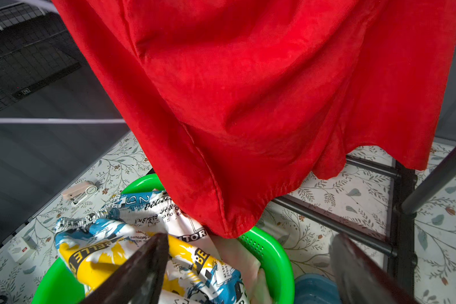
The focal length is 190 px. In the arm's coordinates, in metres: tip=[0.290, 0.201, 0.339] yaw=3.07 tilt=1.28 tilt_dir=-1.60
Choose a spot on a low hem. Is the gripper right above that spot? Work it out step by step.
Low hem: pixel (232, 224)
Spot straight below the gripper: below the picture
Error right in the picture ≈ -0.060 m
Error up in the picture ≈ 0.096 m
Picture right, in the arm's axes = (cos(yaw), sin(yaw)) = (cos(3.07), sin(3.07)) = (-0.997, 0.072)
Picture up, in the arm's axes = (-sin(yaw), cos(yaw)) = (-0.072, -0.997)
Move = error right × picture right + error up × picture up = -0.060 × (-0.997, 0.072) + 0.096 × (-0.072, -0.997) = (0.053, -0.100) m
New position = tip + move = (0.290, 0.201) + (0.053, -0.100) = (0.343, 0.101) m
Length of the move = √(0.053² + (-0.100)²) = 0.113 m
Lined up (within 0.02 m)? 0.113 ≥ 0.02, so no
